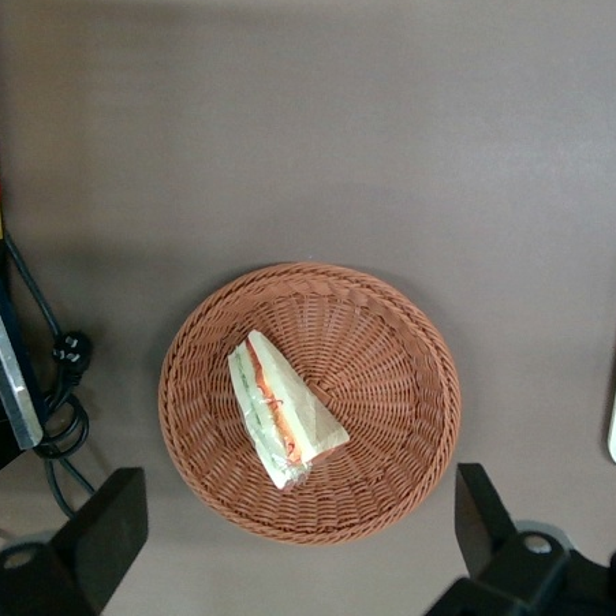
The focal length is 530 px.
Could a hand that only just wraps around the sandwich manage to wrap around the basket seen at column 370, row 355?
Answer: no
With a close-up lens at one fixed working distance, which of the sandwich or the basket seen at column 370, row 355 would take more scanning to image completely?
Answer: the basket
